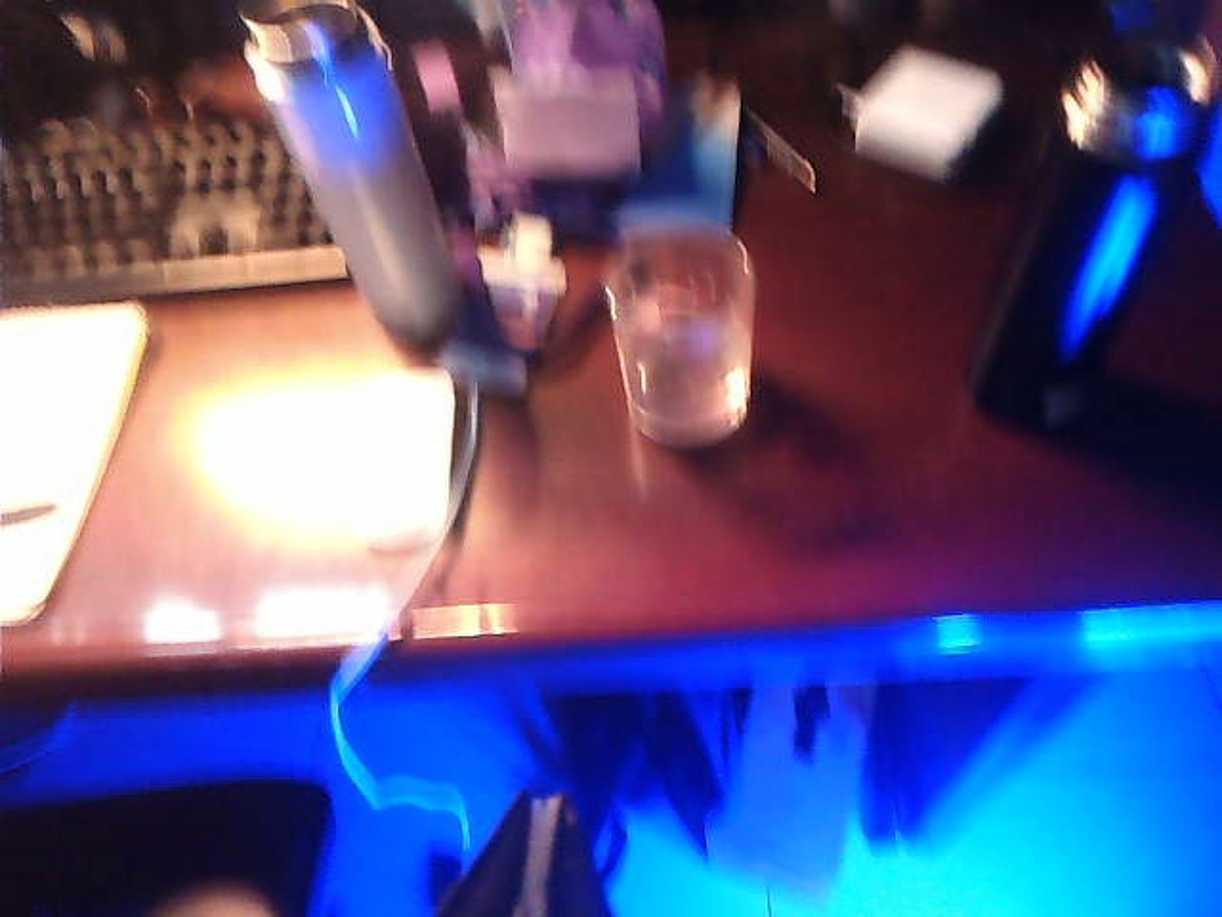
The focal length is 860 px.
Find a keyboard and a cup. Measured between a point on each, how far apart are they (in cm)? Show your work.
Keyboard: pixel (146, 209), depth ≈ 63.1 cm
Cup: pixel (680, 285), depth ≈ 50.0 cm
Offset in the image plane ≈ 38.8 cm
Depth offset = 63.1 - 50.0 = 13.1 cm
Straight-line distance = √(offset in the image plane² + depth offset²) = √(38.8² + 13.1²) = 41.0 cm
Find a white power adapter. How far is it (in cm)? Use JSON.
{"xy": [919, 115], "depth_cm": 61.0}
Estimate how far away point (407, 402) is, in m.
0.533
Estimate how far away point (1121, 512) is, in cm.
45.9
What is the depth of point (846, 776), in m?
0.949
